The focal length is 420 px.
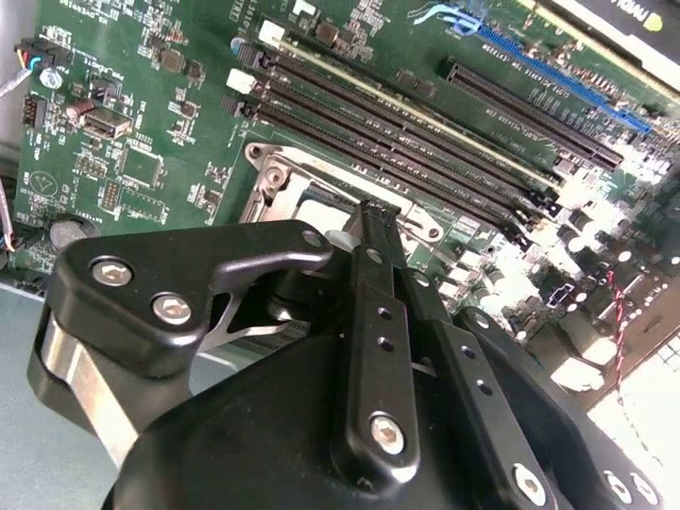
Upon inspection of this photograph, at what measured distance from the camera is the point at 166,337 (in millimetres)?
68

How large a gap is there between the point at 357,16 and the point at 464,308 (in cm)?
11.9

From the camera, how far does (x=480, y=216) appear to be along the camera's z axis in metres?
0.202

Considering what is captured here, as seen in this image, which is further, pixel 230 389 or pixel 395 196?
pixel 395 196

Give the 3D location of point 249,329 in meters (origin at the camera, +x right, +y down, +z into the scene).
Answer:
(-0.023, 0.020, 0.108)

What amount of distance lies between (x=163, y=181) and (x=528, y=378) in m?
0.171

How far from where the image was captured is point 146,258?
0.263 ft

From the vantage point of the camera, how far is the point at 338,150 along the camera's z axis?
0.184m

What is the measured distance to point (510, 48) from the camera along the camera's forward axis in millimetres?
166

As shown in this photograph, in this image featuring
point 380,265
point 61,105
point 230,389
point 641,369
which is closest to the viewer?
point 230,389

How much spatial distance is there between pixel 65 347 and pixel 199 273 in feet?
0.085

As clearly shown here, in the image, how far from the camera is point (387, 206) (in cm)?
20.1

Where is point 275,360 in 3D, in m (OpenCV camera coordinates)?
(-0.012, 0.020, 0.079)

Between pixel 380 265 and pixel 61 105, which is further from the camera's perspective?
pixel 61 105

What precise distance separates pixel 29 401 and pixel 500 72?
0.243 meters

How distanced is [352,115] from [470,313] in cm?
10.2

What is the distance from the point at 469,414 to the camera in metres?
0.077

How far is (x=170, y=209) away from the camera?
0.667ft

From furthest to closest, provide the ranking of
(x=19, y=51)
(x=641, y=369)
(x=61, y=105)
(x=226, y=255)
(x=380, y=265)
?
(x=641, y=369) → (x=61, y=105) → (x=19, y=51) → (x=380, y=265) → (x=226, y=255)

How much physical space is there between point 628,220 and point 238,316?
201 mm

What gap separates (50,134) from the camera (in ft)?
0.607

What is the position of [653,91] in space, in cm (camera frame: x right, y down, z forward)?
(8.6, -4.4, 11.3)

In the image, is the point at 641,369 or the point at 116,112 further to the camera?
the point at 641,369
